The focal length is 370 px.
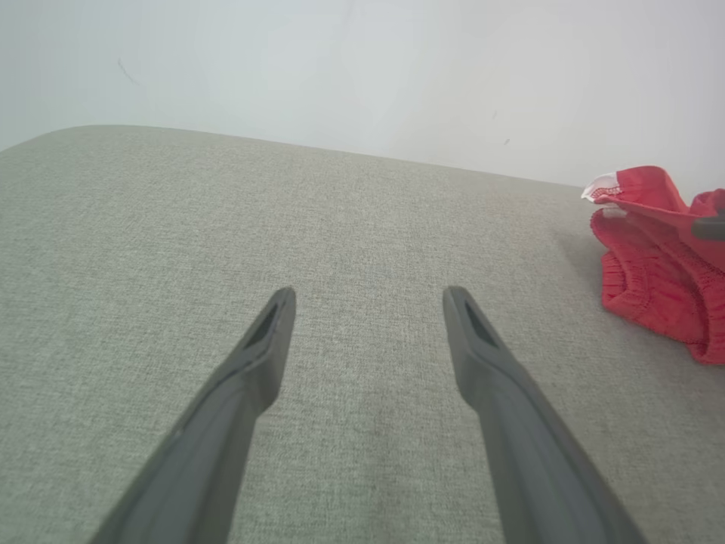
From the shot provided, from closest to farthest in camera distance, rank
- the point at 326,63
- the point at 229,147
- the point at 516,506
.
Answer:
the point at 516,506
the point at 229,147
the point at 326,63

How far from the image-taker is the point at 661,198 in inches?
9.83

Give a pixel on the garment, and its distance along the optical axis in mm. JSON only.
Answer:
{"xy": [674, 288], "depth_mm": 223}

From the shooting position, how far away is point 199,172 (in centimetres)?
32.3

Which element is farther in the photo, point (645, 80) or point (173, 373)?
point (645, 80)

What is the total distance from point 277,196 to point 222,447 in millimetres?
260

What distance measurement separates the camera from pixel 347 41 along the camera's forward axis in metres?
0.52

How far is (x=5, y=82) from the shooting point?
1.769 feet

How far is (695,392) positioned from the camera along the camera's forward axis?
0.659 ft

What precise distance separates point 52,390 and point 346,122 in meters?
0.52

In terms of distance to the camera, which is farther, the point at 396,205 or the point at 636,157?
the point at 636,157

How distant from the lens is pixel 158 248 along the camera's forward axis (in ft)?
0.77

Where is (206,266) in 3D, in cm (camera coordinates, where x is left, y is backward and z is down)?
(9.6, -22.6, -0.4)

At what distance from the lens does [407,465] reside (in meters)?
0.15

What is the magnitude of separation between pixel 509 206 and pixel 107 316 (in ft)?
1.07

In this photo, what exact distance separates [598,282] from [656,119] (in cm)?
48.9

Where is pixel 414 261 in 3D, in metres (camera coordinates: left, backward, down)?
(-0.036, -0.254, -0.008)

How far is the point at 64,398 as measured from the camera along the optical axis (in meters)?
0.16
